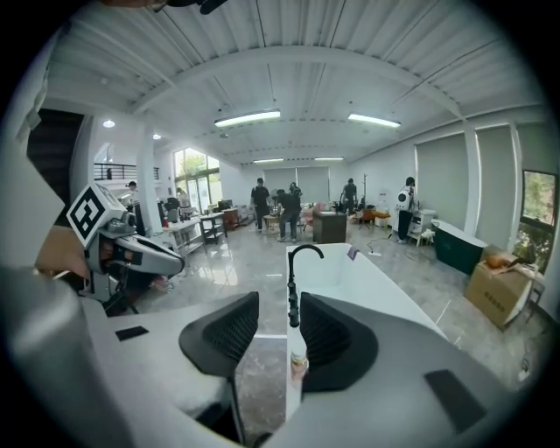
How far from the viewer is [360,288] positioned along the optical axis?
1030mm

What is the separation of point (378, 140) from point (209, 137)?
507.5cm

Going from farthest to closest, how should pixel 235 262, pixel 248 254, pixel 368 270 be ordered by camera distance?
pixel 248 254, pixel 235 262, pixel 368 270

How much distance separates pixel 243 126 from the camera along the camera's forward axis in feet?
8.638

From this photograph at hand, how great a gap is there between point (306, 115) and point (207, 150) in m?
2.918

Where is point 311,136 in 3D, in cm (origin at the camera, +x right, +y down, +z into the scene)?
(92.7, -263.2, 347.6)

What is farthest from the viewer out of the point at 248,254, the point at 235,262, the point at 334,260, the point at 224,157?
the point at 224,157

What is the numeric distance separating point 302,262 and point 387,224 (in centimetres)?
409.2

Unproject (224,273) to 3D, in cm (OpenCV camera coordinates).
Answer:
(-91.6, 80.2, 201.4)

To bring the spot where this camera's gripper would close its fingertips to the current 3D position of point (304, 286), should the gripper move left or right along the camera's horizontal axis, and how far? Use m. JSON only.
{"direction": "right", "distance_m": 0.279}

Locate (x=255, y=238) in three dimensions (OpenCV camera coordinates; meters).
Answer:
(-0.708, 0.387, 3.688)

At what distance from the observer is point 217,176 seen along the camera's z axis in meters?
5.083

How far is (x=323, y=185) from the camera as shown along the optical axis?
5.251 meters

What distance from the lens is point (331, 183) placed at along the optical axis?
523.7 cm

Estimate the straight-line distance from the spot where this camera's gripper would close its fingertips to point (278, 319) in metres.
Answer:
1.355

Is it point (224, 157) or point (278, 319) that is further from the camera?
point (224, 157)

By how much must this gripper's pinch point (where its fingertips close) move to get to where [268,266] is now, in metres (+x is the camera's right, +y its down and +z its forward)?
(-0.195, 0.654, 2.072)

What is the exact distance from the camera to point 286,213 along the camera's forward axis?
3021mm

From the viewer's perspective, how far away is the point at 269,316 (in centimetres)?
119.2

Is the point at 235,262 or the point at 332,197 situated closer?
the point at 235,262

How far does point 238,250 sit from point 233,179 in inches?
135.65

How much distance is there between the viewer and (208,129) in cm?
245.9

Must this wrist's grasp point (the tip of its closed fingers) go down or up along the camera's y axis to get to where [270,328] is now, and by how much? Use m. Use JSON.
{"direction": "down", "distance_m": 0.917}

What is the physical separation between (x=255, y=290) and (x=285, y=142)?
4143mm

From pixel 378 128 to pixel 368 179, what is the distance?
2409mm

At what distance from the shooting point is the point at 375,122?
1.889 m

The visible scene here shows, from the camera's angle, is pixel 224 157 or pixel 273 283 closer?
pixel 273 283
